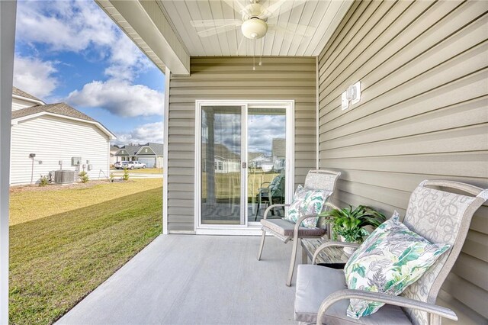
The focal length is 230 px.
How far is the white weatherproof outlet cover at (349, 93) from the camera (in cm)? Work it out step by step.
Endpoints: (360, 81), (341, 110)
Actual size ≈ 36.8 cm
Size in the image = √((360 − 341)² + (110 − 81)²) = 35 px
Distance = focal length × actual size ÷ size in the image = 230 × 36.8 ÷ 35 = 241.8 cm
